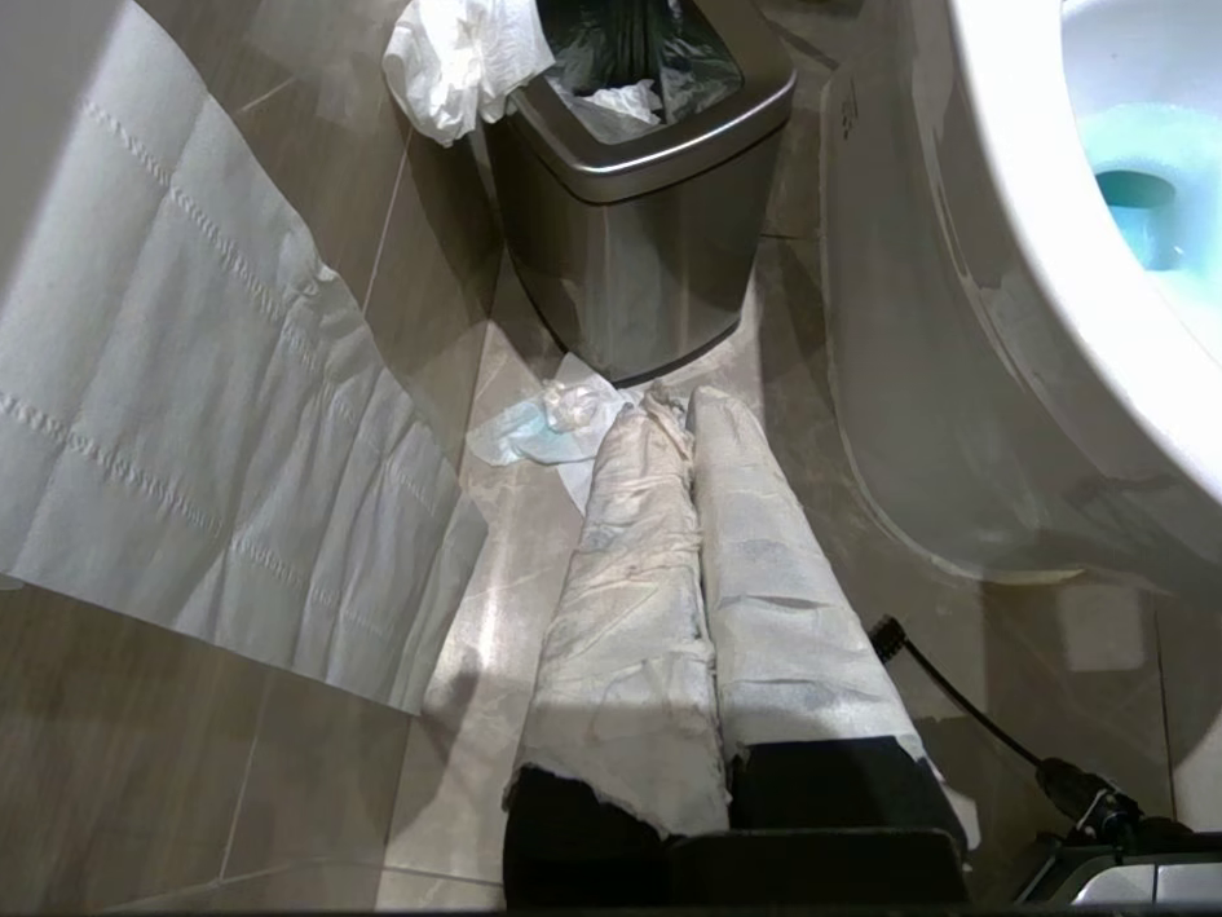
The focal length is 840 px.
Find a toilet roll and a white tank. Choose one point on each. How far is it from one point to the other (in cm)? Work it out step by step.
Toilet roll: pixel (97, 414), depth ≈ 15.1 cm
White tank: pixel (1132, 369), depth ≈ 33.6 cm
Gap in the image plane ≈ 30.6 cm
Depth gap = 33.6 − 15.1 = 18.5 cm
Total distance = √(gap in the image plane² + depth gap²) = √(30.6² + 18.5²) = 35.8 cm
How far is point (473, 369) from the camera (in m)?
0.82
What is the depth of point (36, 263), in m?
0.14
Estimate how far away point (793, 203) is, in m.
0.91
